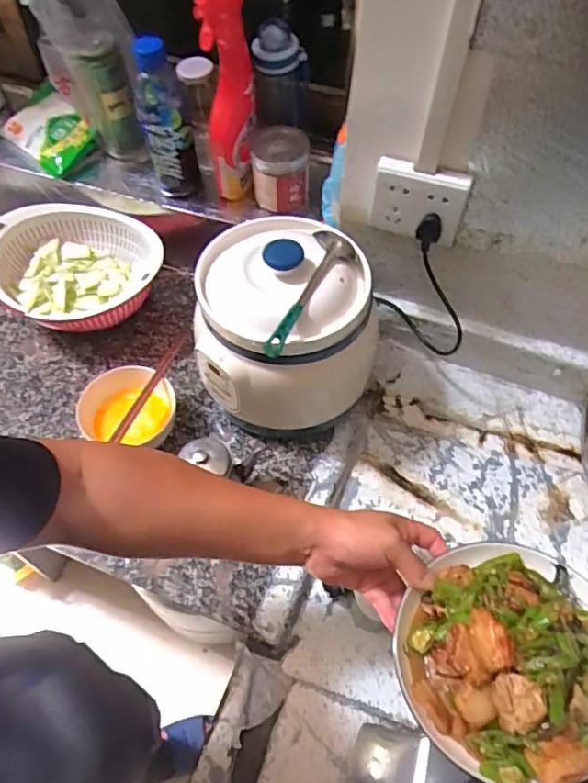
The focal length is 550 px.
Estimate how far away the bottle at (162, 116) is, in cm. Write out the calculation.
Endpoints: (146, 35), (183, 199)
Physical span ≈ 24.0 cm
Span in pixels = √((183 - 146)² + (199 - 35)²) = 168 px
Depth = focal length × physical span / span in pixels = 550 × 24.0 / 168 = 78.6 cm
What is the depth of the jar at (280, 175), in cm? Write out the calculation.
Endpoints: (279, 125), (279, 214)
Physical span ≈ 13.0 cm
Span in pixels = 214 - 125 = 89 px
Depth = focal length × physical span / span in pixels = 550 × 13.0 / 89 = 80.3 cm
